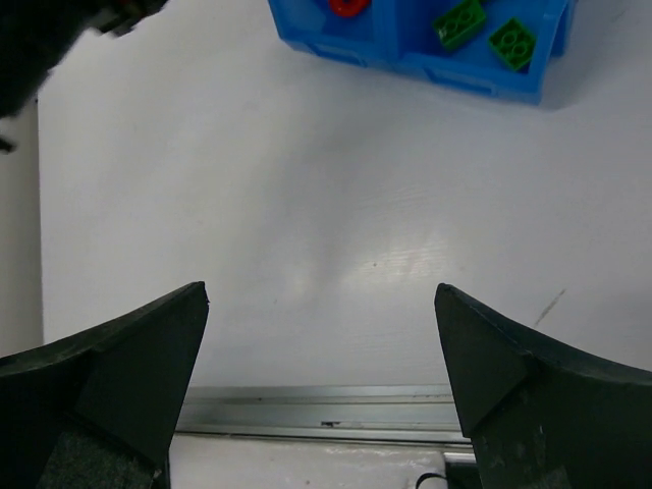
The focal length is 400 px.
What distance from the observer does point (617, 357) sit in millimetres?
353

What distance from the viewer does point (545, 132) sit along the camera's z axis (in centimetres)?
39.1

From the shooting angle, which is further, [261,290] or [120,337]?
[261,290]

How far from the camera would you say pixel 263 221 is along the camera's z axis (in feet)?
1.78

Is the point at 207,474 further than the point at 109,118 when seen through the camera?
No

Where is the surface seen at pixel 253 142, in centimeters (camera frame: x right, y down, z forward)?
(-11.4, -13.9, 55.9)

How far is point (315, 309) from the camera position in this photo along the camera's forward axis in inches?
19.60

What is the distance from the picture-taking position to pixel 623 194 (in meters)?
0.36

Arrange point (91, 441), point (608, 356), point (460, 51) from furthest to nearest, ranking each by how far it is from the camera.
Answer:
point (460, 51), point (608, 356), point (91, 441)

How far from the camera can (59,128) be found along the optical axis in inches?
31.15

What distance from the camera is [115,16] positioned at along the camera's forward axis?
297mm

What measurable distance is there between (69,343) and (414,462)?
16.67 inches

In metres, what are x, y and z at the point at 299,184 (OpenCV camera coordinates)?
(-0.047, -0.073, 0.519)

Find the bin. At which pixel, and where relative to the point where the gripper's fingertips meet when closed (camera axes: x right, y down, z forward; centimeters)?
(367, 51), offset (4.0, -22.2, 27.5)

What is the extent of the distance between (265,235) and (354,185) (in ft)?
0.47

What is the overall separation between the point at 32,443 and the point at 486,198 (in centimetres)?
41.2

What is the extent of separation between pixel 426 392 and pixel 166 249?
0.44 metres

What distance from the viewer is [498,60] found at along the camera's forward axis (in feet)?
1.35
